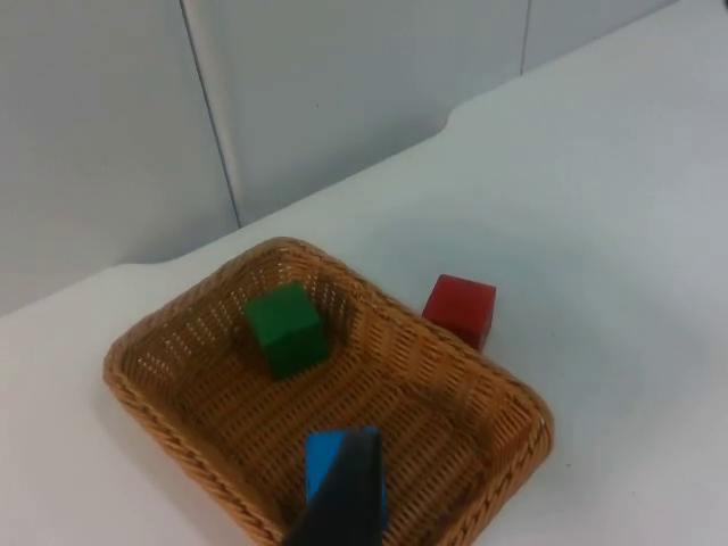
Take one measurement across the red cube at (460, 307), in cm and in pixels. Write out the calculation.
Real span ~ 5.2 cm
Edges: (430, 296), (491, 320)
Span in pixels = sqrt((491 - 430)**2 + (320 - 296)**2) = 66 px
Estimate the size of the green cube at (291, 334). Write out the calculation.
Real span ~ 6.9 cm
Edges: (271, 291), (308, 368)
Span in pixels = sqrt((308 - 271)**2 + (368 - 291)**2) = 85 px
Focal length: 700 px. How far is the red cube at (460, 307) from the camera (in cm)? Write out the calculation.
Distance = focal length * real span / span in pixels = 700 * 5.2 / 66 = 55.2 cm
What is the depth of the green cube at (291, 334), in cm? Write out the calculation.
Distance = focal length * real span / span in pixels = 700 * 6.9 / 85 = 56.8 cm
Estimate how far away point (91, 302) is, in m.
0.645
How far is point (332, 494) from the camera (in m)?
0.090
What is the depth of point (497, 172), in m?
0.744
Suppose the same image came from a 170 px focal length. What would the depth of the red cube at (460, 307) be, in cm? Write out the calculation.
Distance = focal length * real span / span in pixels = 170 * 5.2 / 66 = 13.4 cm
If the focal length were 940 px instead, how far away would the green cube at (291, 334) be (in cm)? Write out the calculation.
Distance = focal length * real span / span in pixels = 940 * 6.9 / 85 = 76.3 cm
